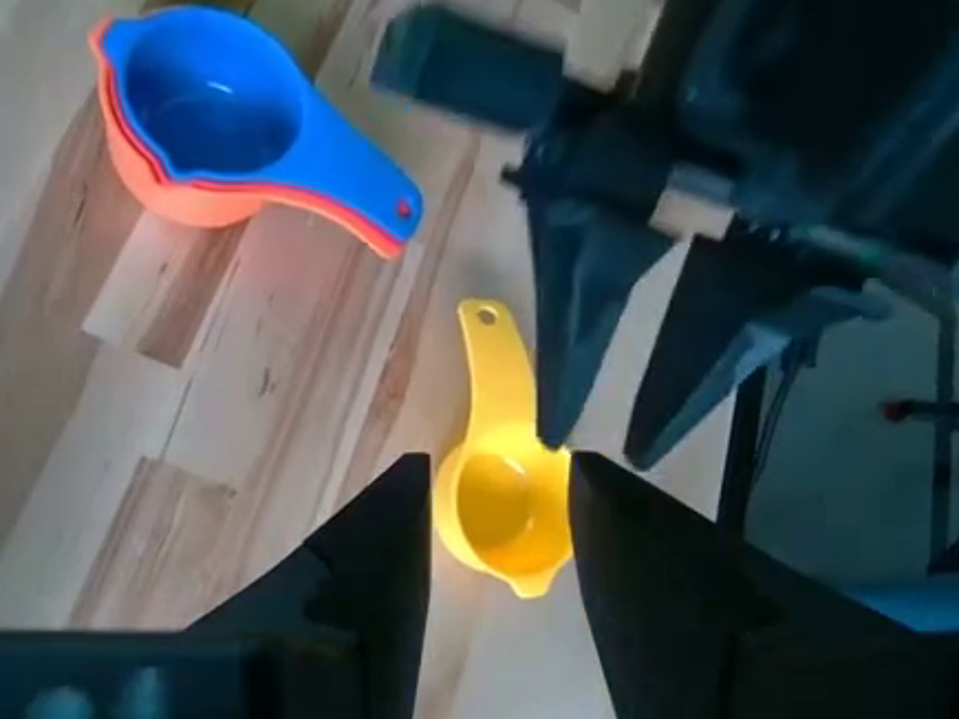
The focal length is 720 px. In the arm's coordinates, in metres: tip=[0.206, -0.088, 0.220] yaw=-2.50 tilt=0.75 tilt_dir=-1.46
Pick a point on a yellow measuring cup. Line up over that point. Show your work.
Yellow measuring cup: at (499, 488)
Spot straight below the gripper: (240, 538)
Error right in the picture ≈ 0.128 m
Error up in the picture ≈ 0.027 m
Picture right, in the arm's axes = (cos(yaw), sin(yaw)) = (cos(-2.50), sin(-2.50)) = (-0.801, -0.598)
Picture up, in the arm's axes = (-sin(yaw), cos(yaw)) = (0.598, -0.801)
Move = error right * picture right + error up * picture up = 0.128 * (-0.801, -0.598) + 0.027 * (0.598, -0.801) = (-0.086, -0.098) m
Goal = tip + move = (0.206, -0.088) + (-0.086, -0.098) = (0.120, -0.186) m
Distance to move = sqrt((-0.086)^2 + (-0.098)^2) = 0.130 m
Lined up already (within 0.02 m)? 0.130 >= 0.02, so no
